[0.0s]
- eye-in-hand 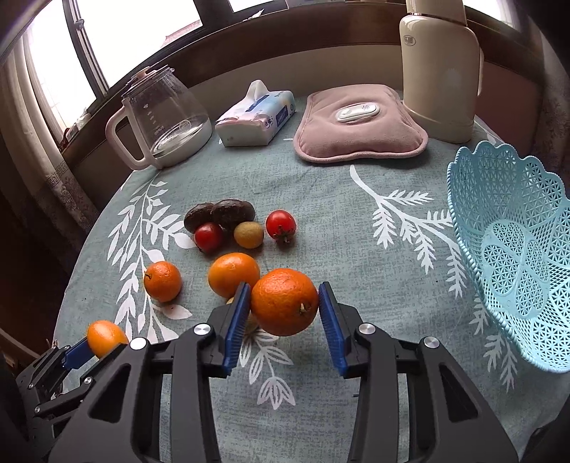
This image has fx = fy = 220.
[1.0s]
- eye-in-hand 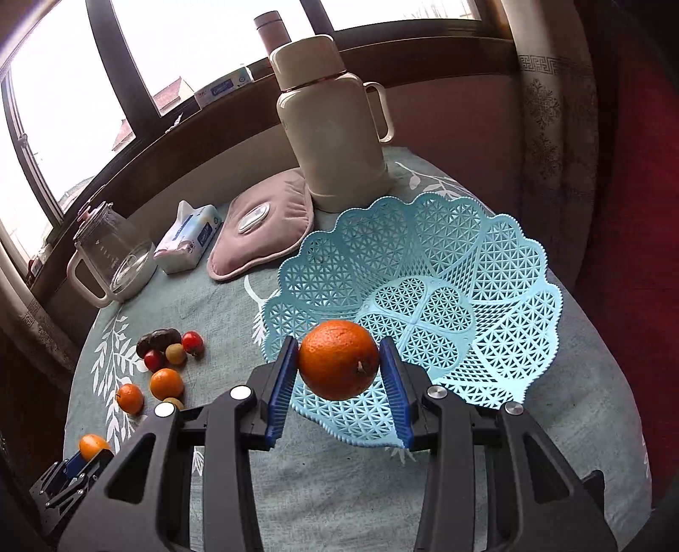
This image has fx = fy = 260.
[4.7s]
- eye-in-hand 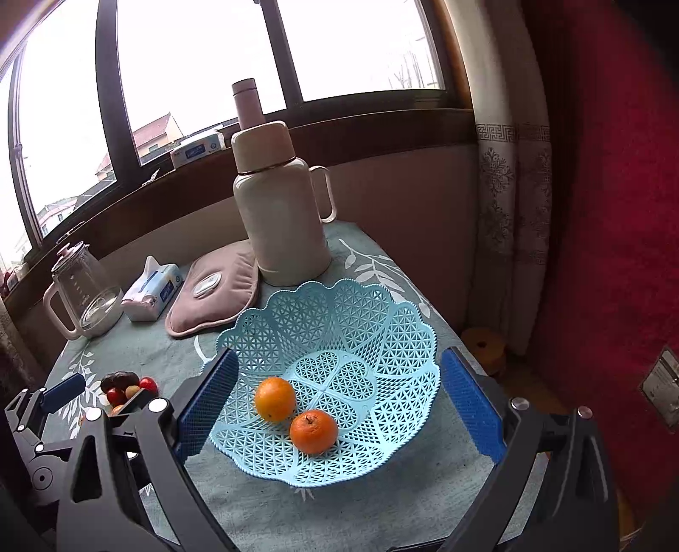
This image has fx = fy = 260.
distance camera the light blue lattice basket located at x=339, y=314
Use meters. 0.293
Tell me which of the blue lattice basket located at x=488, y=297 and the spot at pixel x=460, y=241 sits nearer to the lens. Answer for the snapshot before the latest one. blue lattice basket located at x=488, y=297
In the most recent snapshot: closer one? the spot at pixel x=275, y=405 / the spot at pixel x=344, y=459 spot at pixel x=344, y=459
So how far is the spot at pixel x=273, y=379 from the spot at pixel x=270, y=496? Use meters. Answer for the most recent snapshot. 0.111
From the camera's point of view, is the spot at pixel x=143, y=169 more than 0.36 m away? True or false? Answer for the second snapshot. true
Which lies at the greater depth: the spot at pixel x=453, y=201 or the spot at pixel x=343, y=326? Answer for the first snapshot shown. spot at pixel x=453, y=201
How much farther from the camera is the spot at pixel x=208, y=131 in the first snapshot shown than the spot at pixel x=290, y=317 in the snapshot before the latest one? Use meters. 0.187
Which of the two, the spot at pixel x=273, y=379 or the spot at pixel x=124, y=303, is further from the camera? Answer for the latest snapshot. spot at pixel x=124, y=303
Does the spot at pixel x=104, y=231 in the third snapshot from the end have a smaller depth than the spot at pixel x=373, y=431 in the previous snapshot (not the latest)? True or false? false
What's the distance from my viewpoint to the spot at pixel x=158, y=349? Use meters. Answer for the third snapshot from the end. 0.068
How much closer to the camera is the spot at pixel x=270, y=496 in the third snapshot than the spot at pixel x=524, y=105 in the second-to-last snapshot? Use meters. 0.336
